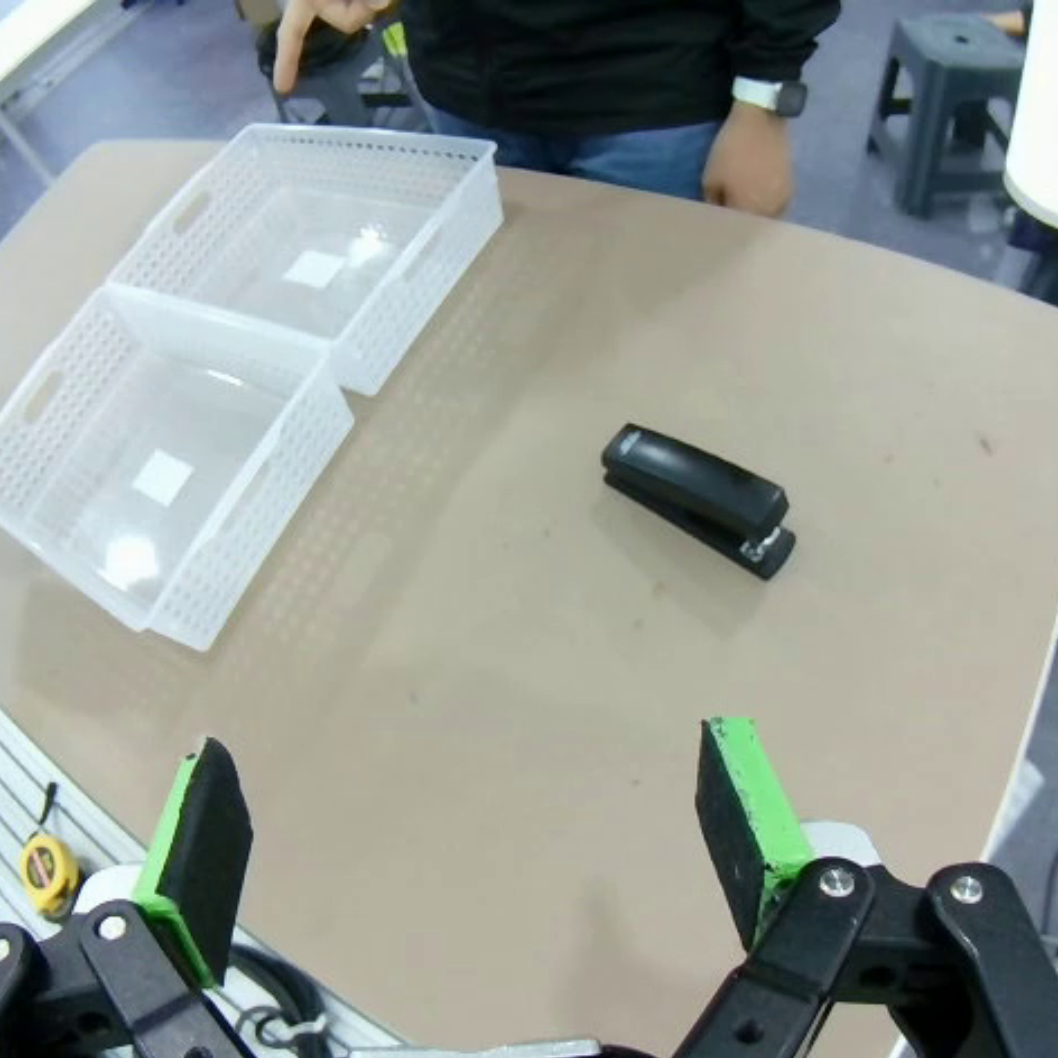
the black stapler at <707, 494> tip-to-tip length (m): 0.118
